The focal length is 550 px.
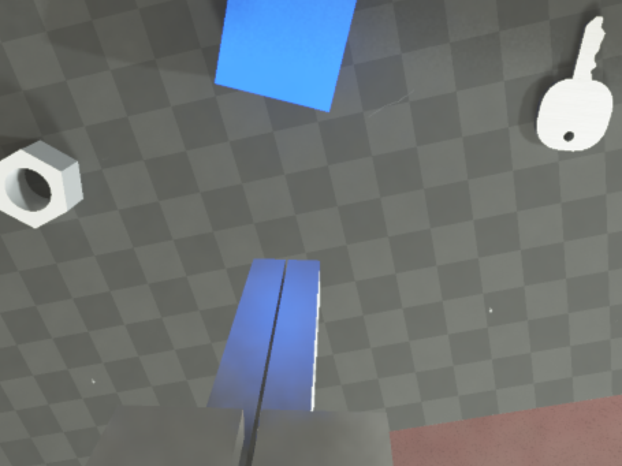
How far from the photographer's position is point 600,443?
1.983 ft

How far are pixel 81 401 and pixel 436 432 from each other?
52.8cm

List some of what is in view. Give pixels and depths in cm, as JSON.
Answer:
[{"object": "nut", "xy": [23, 197], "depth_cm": 20.7}, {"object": "cube", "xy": [286, 40], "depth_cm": 15.4}, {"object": "key", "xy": [576, 100], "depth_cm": 18.6}]

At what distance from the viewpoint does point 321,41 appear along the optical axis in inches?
6.04

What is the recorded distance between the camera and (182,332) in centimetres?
23.6

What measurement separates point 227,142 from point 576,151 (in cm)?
12.8

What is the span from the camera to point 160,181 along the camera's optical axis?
8.24 inches

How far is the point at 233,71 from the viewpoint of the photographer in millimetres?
158

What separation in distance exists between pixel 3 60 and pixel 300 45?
112 millimetres

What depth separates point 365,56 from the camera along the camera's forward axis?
0.613ft

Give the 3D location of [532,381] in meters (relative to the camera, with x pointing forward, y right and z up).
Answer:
(0.238, 0.098, -0.066)

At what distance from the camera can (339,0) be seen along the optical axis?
0.149m

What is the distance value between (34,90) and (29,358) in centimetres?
11.9

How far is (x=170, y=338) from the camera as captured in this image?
238 mm

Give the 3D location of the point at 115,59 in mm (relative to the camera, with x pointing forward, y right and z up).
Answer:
(192, -68, 60)
